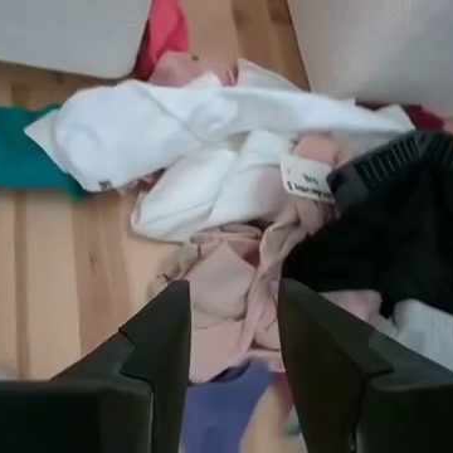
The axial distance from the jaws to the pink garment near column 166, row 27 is 30.3 cm.
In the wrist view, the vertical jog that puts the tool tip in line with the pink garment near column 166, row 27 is 9.6 cm up.
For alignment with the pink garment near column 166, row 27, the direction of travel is left.
